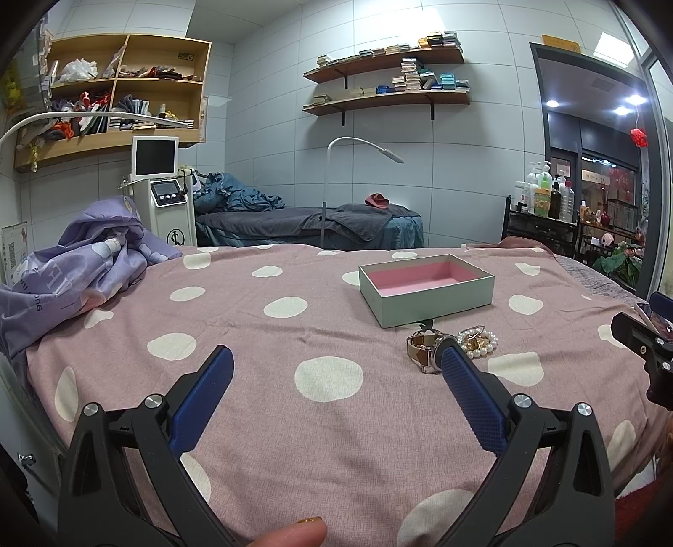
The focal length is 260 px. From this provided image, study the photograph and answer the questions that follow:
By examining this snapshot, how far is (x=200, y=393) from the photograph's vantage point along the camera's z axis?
0.249 feet

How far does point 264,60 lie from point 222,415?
3034 millimetres

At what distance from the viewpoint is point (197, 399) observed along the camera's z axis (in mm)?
73

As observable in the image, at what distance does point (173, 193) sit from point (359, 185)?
1271 millimetres

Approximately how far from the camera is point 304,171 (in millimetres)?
2065

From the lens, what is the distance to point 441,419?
0.586ft

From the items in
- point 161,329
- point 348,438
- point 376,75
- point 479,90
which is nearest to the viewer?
point 348,438

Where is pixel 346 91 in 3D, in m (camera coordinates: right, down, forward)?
(0.078, -1.337, 1.585)

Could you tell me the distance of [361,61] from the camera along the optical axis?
132.2 centimetres

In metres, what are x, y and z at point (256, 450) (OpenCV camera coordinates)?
(-0.062, 0.140, 0.160)

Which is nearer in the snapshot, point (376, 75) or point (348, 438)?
point (348, 438)

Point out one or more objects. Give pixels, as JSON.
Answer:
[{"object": "purple blanket", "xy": [84, 261]}]

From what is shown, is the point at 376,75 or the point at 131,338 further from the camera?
the point at 376,75

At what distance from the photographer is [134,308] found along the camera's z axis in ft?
1.142

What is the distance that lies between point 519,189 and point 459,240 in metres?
0.570

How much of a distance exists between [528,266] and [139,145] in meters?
1.919

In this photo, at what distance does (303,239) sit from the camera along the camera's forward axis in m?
1.244

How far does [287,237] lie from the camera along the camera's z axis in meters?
1.304
